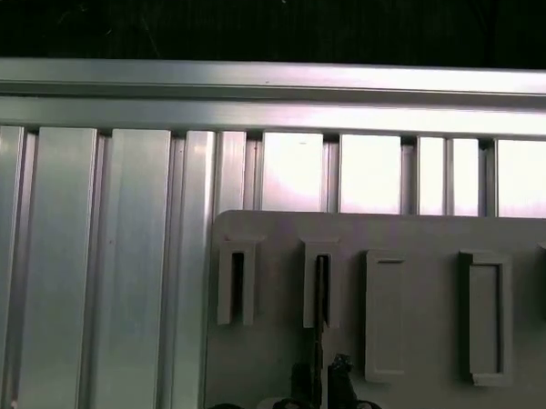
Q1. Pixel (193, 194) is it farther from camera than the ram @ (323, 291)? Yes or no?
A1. Yes.

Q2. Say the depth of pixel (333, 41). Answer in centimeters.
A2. 97 cm.

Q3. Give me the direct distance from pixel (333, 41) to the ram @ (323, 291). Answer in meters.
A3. 0.96 m.

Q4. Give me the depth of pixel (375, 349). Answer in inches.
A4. 6 in.

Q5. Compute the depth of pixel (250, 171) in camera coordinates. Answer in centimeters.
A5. 18 cm.

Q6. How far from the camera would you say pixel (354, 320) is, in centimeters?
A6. 17 cm.

